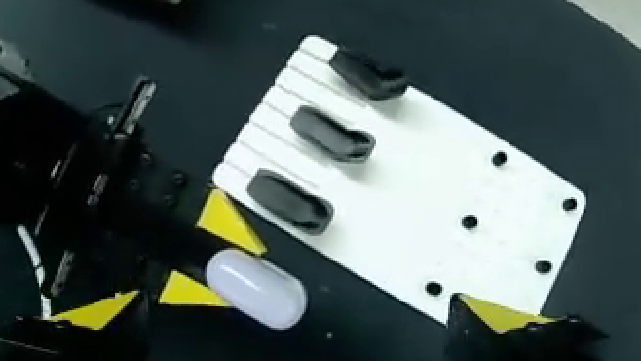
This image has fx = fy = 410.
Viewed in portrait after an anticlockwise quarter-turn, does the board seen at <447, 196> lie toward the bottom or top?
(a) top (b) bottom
(a) top
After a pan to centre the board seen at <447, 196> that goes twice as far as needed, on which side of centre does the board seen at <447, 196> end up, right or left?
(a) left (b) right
(a) left
